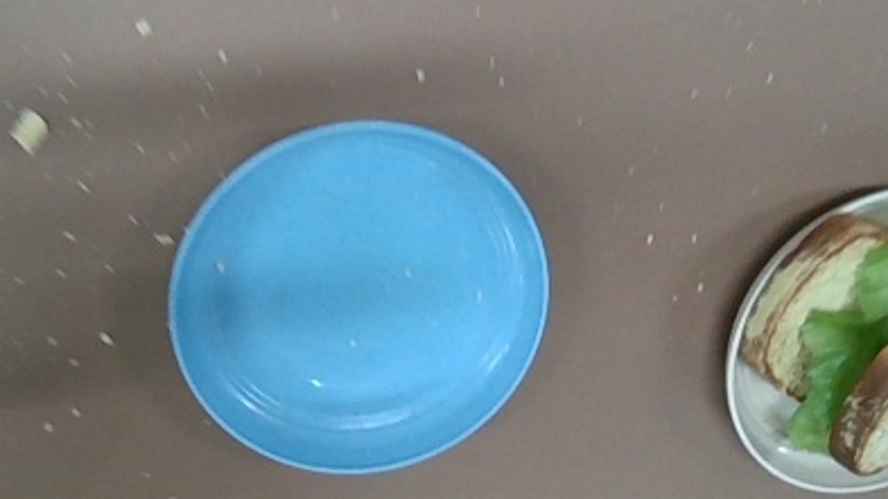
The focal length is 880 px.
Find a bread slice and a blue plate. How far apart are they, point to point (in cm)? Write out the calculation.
Bread slice: at (812, 278), depth: about 46.1 cm
Blue plate: at (360, 294), depth: about 47.2 cm
Difference in the image plane: about 23.9 cm
Depth difference = 47.2 - 46.1 = 1.1 cm
Total distance = sqrt(difference in the image plane^2 + depth difference^2) = sqrt(23.9^2 + 1.1^2) = 23.9 cm
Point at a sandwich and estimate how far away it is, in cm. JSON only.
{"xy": [877, 324], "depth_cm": 47.1}
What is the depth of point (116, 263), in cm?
45.3
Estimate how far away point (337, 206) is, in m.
0.451
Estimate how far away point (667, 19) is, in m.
0.447
